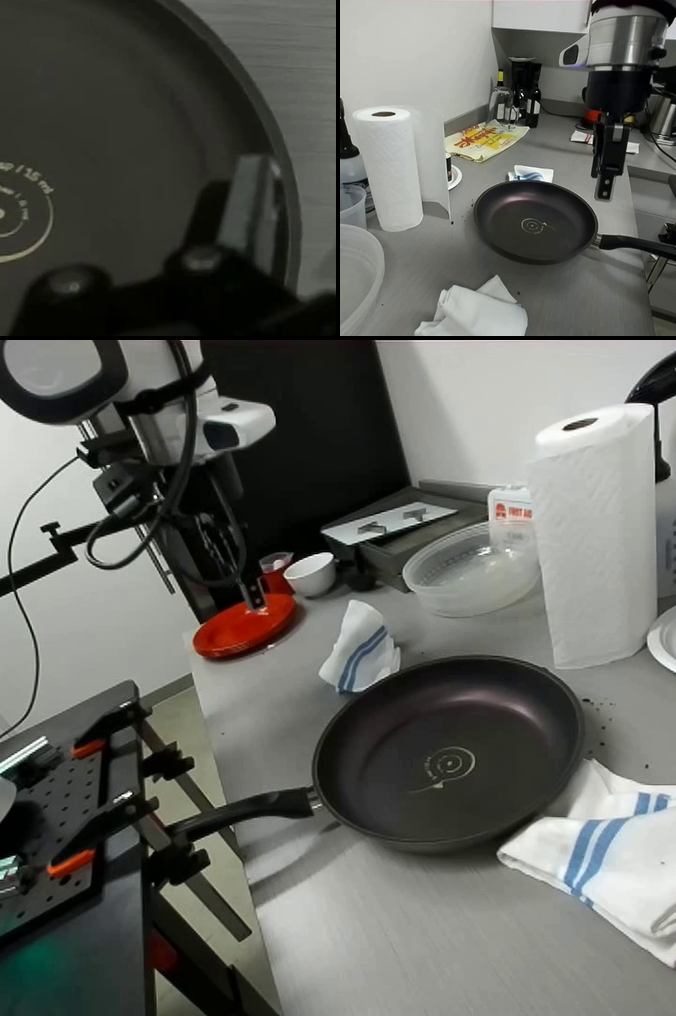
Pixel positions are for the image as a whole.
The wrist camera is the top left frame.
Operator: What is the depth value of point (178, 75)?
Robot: approx. 402 mm
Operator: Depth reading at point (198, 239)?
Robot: approx. 131 mm
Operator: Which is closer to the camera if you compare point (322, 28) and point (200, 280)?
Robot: point (200, 280)
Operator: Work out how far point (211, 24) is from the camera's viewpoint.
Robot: approx. 398 mm
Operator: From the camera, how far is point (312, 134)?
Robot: approx. 414 mm
